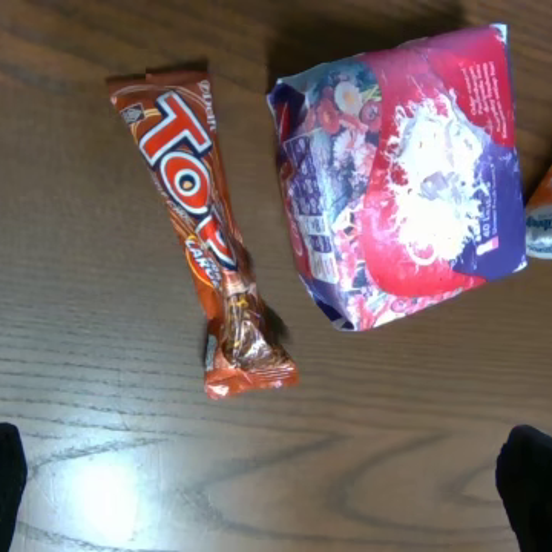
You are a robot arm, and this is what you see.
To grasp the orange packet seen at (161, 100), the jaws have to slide left.
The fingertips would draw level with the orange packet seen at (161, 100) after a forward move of 17.6 centimetres.
